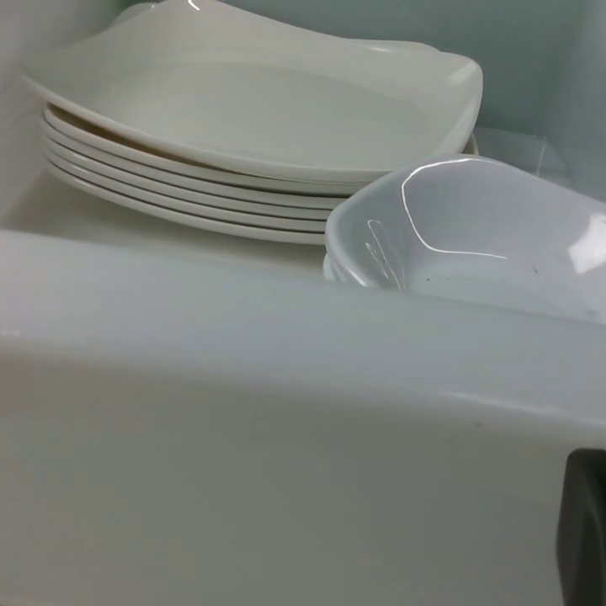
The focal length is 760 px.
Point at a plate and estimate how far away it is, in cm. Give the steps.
Position in the image: (268, 99)
Edges: (61, 48), (466, 141)
Size in pixels = sqrt((466 - 61)^2 + (141 - 48)^2) = 416 px
Physical size: about 23.9 cm
Depth = focal length * physical size / size in pixels = 760 * 23.9 / 416 = 43.7 cm
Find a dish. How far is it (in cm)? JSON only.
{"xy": [534, 249], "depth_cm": 29.6}
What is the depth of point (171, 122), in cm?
42.0
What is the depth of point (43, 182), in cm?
42.7
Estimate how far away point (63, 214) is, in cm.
41.1
